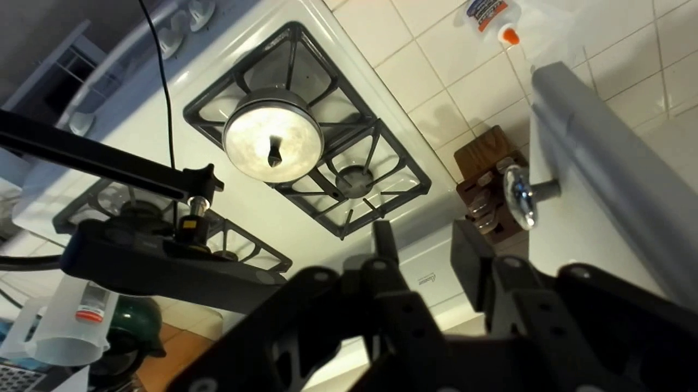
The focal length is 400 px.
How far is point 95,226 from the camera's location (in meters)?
0.285

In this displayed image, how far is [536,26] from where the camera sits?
0.637 metres

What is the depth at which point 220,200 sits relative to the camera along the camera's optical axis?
843mm

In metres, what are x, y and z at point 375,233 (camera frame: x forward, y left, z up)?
(0.155, -0.009, -0.013)

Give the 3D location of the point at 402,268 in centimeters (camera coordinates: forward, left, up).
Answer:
(84.2, -10.6, -14.7)

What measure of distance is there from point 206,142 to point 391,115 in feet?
1.126

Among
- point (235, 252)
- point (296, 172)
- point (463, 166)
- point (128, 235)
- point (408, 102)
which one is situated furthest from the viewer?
point (235, 252)

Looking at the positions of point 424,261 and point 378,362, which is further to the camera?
point 424,261

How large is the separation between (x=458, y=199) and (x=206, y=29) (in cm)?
61.2

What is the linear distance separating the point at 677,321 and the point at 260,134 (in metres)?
0.579

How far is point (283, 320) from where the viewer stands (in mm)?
100

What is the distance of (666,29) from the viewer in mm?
684

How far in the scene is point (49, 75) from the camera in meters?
1.263

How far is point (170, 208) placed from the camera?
0.854 metres

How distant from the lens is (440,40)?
645 millimetres

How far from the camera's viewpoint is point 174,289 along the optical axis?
315 millimetres

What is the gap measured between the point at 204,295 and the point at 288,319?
25.3 cm

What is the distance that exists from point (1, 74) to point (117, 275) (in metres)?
1.546

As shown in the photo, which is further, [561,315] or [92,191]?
[92,191]

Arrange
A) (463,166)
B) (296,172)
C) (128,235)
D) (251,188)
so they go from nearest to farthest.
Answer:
(128,235) < (296,172) < (463,166) < (251,188)

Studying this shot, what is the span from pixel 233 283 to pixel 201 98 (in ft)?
1.426

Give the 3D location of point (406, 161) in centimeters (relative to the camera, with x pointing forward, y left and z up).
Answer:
(82.7, -11.3, 7.7)

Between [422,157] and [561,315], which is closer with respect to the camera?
[561,315]
